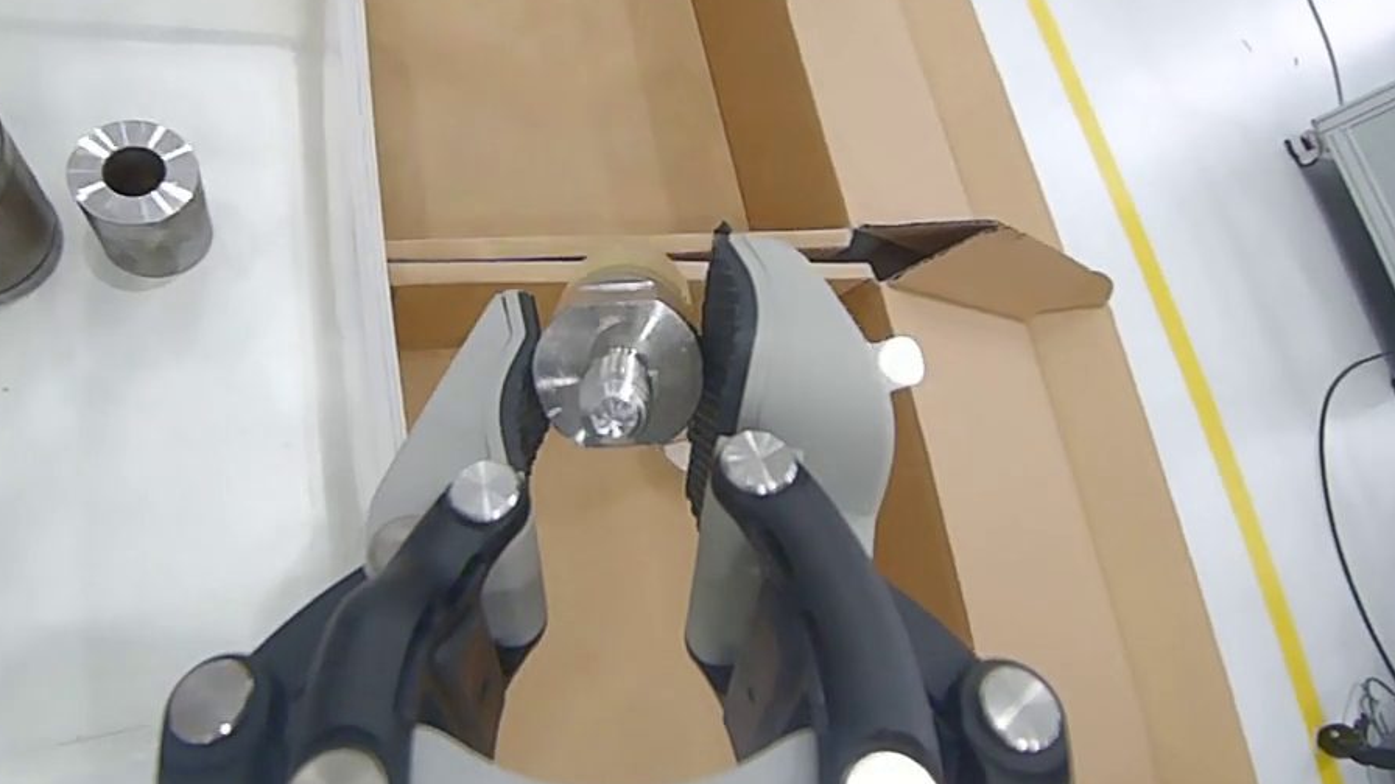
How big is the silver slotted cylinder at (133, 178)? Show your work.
True size ≈ 5.7 cm
Opposite edges: (119, 122), (158, 276)
Size in the image = √((158 − 119)² + (276 − 122)²) = 159 px
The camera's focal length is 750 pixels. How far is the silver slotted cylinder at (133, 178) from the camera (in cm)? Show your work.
Depth = focal length × true size / size in the image = 750 × 5.7 / 159 = 26.9 cm
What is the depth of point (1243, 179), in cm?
220.3
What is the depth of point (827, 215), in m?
0.352
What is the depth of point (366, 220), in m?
0.222
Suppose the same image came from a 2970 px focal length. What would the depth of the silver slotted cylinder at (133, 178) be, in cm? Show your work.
Depth = focal length × true size / size in the image = 2970 × 5.7 / 159 = 106.5 cm
